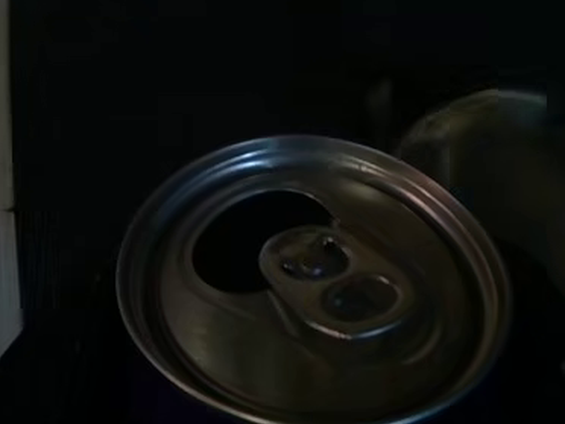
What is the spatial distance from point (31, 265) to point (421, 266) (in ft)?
1.662

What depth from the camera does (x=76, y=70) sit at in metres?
0.497

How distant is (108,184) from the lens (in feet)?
1.678

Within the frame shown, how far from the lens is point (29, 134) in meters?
0.507

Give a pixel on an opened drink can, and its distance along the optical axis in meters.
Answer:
(315, 309), 0.077 meters

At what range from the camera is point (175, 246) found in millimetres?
84

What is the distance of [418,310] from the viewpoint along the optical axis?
77 mm

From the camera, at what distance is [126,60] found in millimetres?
496

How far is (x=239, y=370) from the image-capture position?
2.79 inches

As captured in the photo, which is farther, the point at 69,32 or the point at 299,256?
the point at 69,32

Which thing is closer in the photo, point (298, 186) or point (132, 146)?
point (298, 186)

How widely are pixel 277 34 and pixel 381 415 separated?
0.452 meters

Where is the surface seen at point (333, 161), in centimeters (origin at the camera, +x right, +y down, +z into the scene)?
(0.8, -0.8, 9.3)

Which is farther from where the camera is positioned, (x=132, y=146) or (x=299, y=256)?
(x=132, y=146)

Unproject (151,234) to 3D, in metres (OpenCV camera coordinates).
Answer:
(-0.018, 0.003, 0.085)

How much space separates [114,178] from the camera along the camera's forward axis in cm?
51.0
